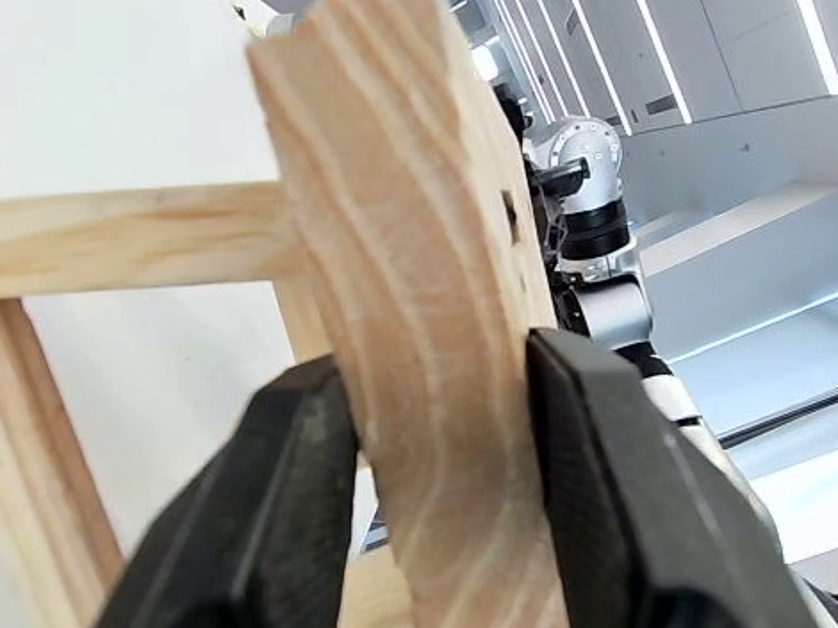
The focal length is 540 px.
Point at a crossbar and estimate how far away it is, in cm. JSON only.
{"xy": [50, 247], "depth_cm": 11.1}
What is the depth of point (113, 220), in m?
0.110
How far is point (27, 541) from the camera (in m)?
0.126
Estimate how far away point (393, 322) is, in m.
0.081
